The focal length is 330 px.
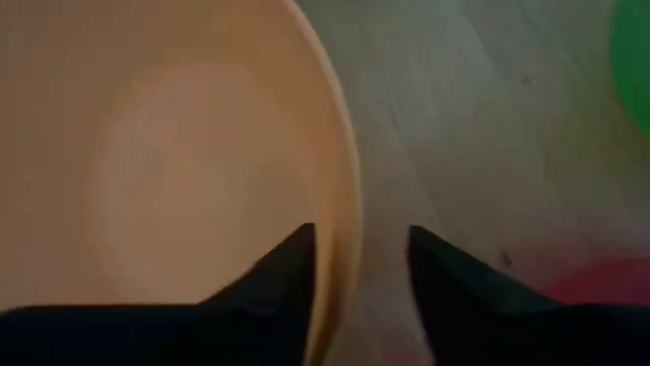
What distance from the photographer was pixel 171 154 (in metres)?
0.148

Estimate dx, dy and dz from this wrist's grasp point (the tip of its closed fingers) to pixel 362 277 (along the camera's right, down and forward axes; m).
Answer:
(0.004, 0.021, 0.031)

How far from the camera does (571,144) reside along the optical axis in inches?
4.74

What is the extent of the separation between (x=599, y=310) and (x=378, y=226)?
0.334 ft

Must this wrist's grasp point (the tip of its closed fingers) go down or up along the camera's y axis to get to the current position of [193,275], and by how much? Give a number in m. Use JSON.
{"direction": "down", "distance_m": 0.022}

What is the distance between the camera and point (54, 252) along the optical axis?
13.9 centimetres

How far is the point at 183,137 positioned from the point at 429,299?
0.120 meters

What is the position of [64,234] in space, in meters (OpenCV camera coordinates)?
(-0.114, 0.022, 0.142)

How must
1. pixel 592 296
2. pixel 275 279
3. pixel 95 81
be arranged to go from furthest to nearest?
pixel 95 81 → pixel 592 296 → pixel 275 279

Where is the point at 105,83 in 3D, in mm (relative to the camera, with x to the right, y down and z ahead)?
(-96, -43, 141)

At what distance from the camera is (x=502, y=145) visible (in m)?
0.126

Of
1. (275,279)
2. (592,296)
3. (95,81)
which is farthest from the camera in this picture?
(95,81)

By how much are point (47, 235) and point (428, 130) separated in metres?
0.166

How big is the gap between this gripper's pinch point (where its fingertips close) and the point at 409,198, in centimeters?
3.7

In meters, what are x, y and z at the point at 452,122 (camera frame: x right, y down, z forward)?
(0.050, -0.025, 0.131)

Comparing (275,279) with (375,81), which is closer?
(275,279)

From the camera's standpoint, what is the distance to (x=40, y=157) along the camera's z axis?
0.140 metres

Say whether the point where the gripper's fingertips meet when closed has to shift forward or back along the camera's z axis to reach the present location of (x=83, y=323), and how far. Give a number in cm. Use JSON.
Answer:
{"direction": "back", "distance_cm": 7.3}

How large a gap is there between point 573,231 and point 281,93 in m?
0.119

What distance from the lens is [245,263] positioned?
14.6 centimetres

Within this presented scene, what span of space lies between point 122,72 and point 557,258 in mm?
189

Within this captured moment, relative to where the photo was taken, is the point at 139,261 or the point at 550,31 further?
the point at 139,261

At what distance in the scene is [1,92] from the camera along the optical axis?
12.9 cm

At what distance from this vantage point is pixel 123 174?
15.0 centimetres

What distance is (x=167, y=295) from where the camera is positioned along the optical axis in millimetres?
149
